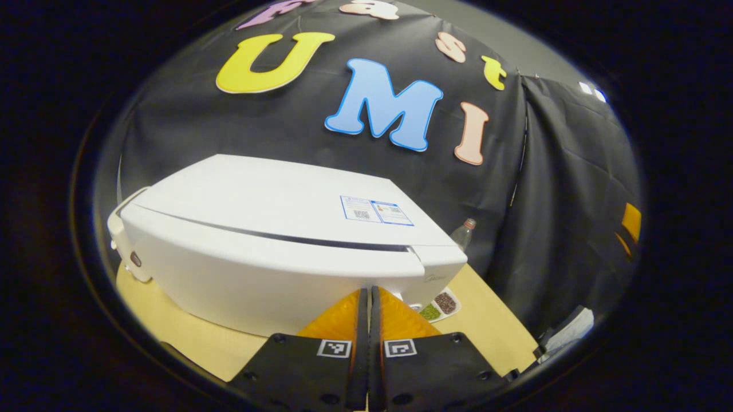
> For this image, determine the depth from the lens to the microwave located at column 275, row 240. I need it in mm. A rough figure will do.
That's 129mm.
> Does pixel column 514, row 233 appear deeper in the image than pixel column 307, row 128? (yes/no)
yes
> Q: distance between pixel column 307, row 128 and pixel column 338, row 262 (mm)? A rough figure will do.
Close to 472mm.
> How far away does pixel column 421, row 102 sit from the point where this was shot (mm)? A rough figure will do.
It's about 510mm away.
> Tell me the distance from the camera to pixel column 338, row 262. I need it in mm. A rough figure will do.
I'd estimate 130mm.
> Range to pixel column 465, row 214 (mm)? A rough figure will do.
It's about 716mm away.
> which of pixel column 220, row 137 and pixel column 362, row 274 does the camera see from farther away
Pixel column 220, row 137 is deeper.
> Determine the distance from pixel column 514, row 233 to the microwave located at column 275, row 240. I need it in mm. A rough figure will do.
Looks like 1000mm.
